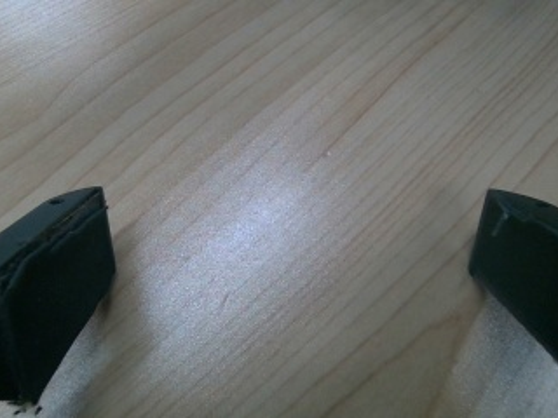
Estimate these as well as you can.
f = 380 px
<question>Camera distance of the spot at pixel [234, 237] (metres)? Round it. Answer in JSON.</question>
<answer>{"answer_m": 0.10}</answer>
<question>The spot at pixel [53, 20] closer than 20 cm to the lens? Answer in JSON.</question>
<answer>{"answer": true}</answer>
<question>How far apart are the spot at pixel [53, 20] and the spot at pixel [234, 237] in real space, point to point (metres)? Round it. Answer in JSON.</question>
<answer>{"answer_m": 0.10}</answer>
